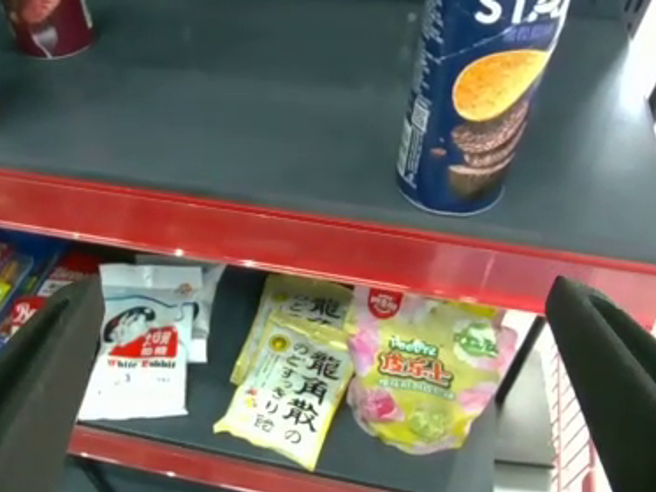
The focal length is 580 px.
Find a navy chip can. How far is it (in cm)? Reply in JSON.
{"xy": [488, 37], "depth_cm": 25.3}
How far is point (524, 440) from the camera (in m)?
1.229
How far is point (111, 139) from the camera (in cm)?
40.2
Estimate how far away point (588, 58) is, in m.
0.445
